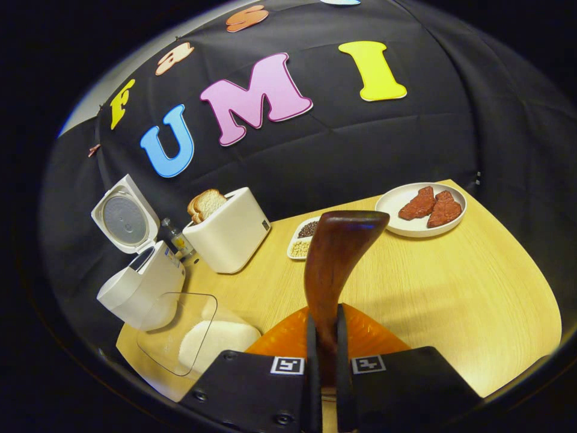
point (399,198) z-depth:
40.3 centimetres
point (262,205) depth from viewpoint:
75.2 centimetres
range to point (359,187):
62.4 centimetres
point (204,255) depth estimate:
46.9 centimetres
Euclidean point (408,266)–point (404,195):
23.5 centimetres
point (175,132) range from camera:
65.7 centimetres
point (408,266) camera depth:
24.6 centimetres
